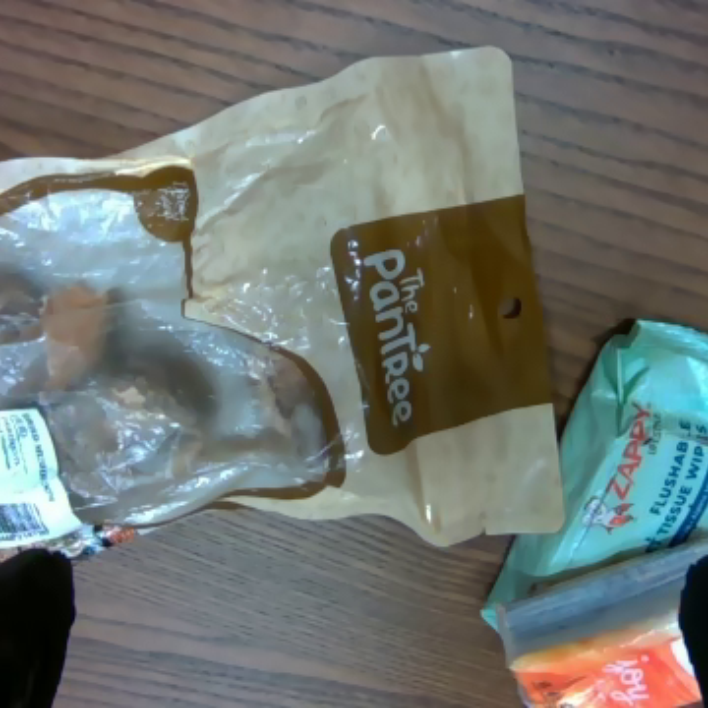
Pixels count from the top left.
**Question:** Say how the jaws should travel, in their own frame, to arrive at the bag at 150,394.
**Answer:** left 72 millimetres, down 23 millimetres, forward 102 millimetres

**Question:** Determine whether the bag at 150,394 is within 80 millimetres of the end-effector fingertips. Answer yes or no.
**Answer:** no

